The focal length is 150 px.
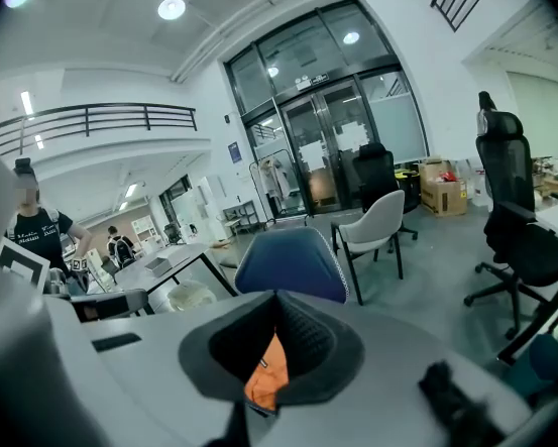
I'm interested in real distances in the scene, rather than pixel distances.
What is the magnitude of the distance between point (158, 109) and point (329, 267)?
14.986 feet

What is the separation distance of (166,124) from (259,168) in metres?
2.540

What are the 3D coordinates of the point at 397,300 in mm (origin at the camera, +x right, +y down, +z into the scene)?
(868, 573, 901)

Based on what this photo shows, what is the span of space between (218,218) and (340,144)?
325.8 centimetres

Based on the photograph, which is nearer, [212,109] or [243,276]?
[243,276]

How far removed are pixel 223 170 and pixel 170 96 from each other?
2.547 meters

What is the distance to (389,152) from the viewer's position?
1545 millimetres

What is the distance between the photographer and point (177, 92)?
288.3cm

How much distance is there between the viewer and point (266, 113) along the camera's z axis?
2.955 metres

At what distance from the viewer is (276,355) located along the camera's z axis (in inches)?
16.91

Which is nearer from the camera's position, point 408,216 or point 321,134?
point 408,216

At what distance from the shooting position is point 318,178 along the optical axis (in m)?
3.044

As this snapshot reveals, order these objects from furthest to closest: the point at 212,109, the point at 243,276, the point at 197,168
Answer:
the point at 197,168, the point at 212,109, the point at 243,276

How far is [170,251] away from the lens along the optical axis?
0.888m

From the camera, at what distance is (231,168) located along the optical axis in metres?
3.531

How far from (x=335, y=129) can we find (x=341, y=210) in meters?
1.631

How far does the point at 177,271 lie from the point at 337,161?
9.930 ft

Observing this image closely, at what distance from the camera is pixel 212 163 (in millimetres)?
3757

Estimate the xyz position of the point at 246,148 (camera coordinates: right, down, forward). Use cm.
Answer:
(-74.7, -172.6, 326.2)

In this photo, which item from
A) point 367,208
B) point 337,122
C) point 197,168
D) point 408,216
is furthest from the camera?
point 197,168

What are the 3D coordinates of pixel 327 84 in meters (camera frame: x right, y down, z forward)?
(0.933, -2.646, 2.209)

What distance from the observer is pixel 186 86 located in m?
3.106

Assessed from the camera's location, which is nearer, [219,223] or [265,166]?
[265,166]
